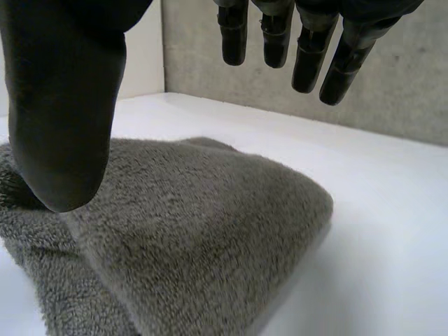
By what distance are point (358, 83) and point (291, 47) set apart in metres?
0.174

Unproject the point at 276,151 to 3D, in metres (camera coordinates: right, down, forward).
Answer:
(0.098, -0.025, 0.492)

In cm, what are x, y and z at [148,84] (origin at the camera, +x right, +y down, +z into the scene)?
(-23.5, -26.1, 88.9)

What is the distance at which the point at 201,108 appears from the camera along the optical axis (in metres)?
0.743

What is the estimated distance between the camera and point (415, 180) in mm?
410

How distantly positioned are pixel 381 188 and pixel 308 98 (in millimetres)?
339

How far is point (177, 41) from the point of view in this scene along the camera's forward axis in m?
0.869

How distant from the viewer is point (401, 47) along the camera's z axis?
51.9 cm

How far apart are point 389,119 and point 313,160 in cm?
23.8

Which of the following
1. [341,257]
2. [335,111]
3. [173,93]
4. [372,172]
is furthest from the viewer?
[173,93]

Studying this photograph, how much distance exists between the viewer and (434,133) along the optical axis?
52.7 cm

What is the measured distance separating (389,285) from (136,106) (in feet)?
2.260

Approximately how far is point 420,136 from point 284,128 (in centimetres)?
26.6

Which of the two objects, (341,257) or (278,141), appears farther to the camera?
(278,141)

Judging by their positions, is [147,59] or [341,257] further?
[147,59]

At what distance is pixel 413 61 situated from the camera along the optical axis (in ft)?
1.684

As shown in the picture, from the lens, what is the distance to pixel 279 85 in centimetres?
69.7

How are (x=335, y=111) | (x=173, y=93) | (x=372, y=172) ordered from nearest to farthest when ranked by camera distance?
(x=372, y=172) → (x=335, y=111) → (x=173, y=93)

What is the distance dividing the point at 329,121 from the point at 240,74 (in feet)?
0.898

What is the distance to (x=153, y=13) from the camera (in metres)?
0.839

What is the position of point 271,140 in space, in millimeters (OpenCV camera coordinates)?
(99, -50, 542)

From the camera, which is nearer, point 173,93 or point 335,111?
point 335,111

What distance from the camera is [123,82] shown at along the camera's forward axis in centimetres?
81.5
